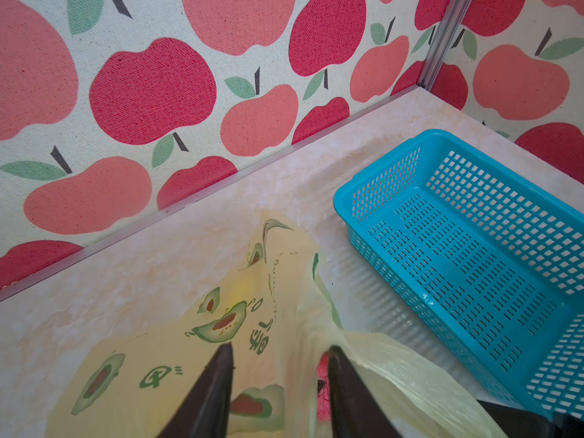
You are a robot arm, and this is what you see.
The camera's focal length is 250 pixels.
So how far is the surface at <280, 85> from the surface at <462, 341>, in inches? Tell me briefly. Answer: The estimated distance from the surface at <462, 341> to the surface at <280, 85> is 19 in.
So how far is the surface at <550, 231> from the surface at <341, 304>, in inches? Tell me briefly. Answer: The estimated distance from the surface at <341, 304> to the surface at <550, 231> is 13 in.
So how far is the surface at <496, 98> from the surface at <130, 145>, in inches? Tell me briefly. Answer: The estimated distance from the surface at <130, 145> to the surface at <496, 98> is 33 in.
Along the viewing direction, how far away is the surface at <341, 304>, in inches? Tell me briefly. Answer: Relative to the camera, the surface at <341, 304> sits at a depth of 16 in.
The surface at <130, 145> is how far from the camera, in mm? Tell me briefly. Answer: Looking through the camera, the surface at <130, 145> is about 390 mm away.
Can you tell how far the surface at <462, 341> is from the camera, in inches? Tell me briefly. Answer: The distance between the lens and the surface at <462, 341> is 11 in.
